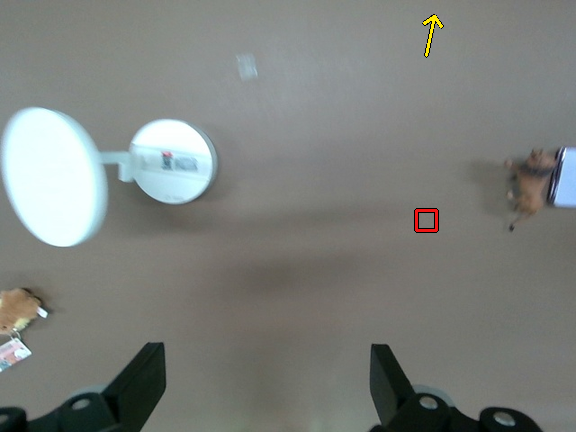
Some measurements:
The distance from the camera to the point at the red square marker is 551 mm.
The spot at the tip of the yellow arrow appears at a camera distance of 483 mm.
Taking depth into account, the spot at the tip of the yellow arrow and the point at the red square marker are 294 mm apart.
